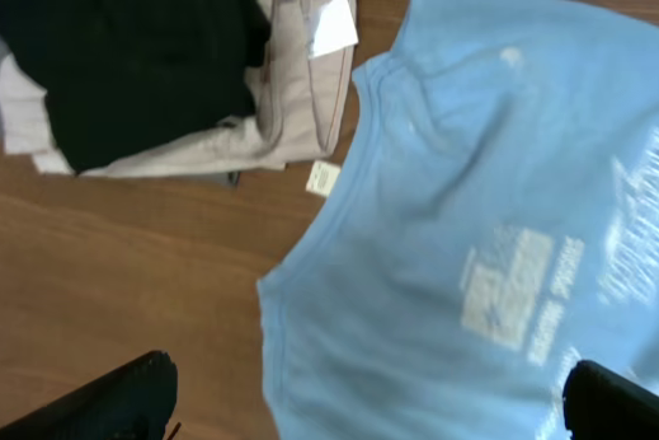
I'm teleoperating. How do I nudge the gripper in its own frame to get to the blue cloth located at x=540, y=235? 12.5 cm right, then 6.7 cm down, then 20.5 cm forward
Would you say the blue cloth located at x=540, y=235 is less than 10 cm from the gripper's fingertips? no
